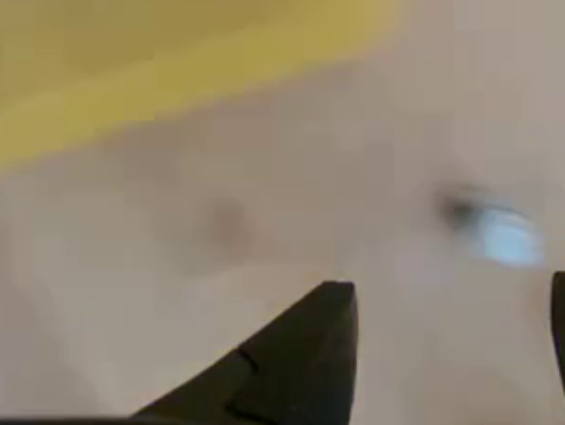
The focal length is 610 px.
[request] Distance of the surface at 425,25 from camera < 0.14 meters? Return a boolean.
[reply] False
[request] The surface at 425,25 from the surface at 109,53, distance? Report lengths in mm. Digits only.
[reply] 110
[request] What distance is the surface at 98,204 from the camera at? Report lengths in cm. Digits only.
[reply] 22.9
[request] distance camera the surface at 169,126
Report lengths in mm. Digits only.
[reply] 222
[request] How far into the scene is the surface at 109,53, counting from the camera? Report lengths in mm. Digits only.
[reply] 212
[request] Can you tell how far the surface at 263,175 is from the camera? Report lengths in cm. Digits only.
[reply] 23.2
